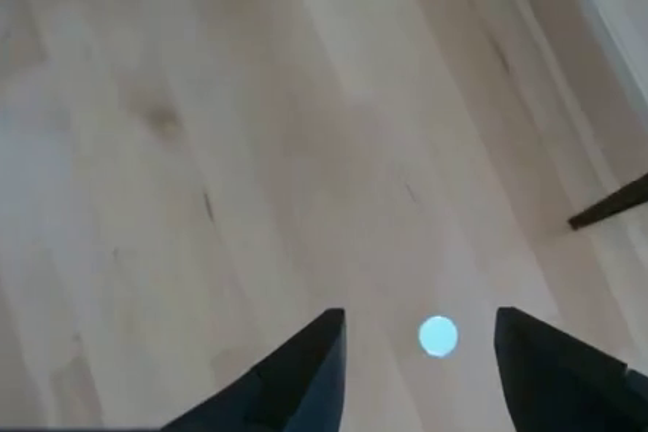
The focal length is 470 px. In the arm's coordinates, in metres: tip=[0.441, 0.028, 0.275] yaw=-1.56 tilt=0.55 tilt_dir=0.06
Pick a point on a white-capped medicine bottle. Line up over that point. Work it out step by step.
White-capped medicine bottle: at (437, 337)
Where the gripper would land: (394, 340)
Offset right in the picture ≈ 0.029 m
Offset up in the picture ≈ 0.002 m
Picture right, in the arm's axes = (cos(yaw), sin(yaw)) = (cos(-1.56), sin(-1.56)) = (0.011, -1.000)
Picture up, in the arm's axes = (-sin(yaw), cos(yaw)) = (1.000, 0.011)
Move = offset right × picture right + offset up × picture up = 0.029 × (0.011, -1.000) + 0.002 × (1.000, 0.011) = (0.002, -0.029) m
New position = tip + move = (0.441, 0.028) + (0.002, -0.029) = (0.443, -0.001) m
Distance to move = √(0.002² + (-0.029)²) = 0.029 m
Lined up before the move (within 0.02 m)? 0.029 ≥ 0.02, so no
